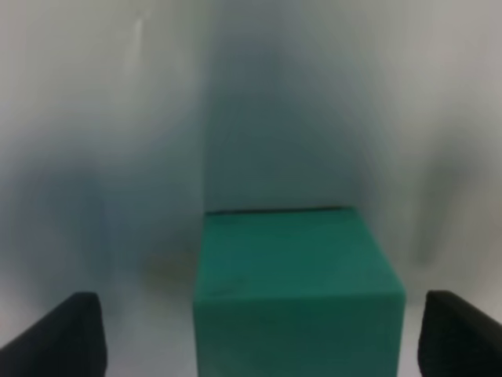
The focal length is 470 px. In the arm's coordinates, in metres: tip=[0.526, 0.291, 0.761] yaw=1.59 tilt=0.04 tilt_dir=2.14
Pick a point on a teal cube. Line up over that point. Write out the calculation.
Teal cube: at (294, 290)
Where the gripper would land: (268, 307)
Offset right in the picture ≈ 0.003 m
Offset up in the picture ≈ 0.021 m
Picture right, in the arm's axes = (cos(yaw), sin(yaw)) = (cos(1.59), sin(1.59)) = (-0.019, 1.000)
Picture up, in the arm's axes = (-sin(yaw), cos(yaw)) = (-1.000, -0.019)
Move = offset right * picture right + offset up * picture up = 0.003 * (-0.019, 1.000) + 0.021 * (-1.000, -0.019) = (-0.021, 0.003) m
Goal = tip + move = (0.526, 0.291) + (-0.021, 0.003) = (0.505, 0.294) m
Distance to move = sqrt((-0.021)^2 + 0.003^2) = 0.021 m
Lined up to begin with (within 0.02 m)? 0.021 >= 0.02, so no
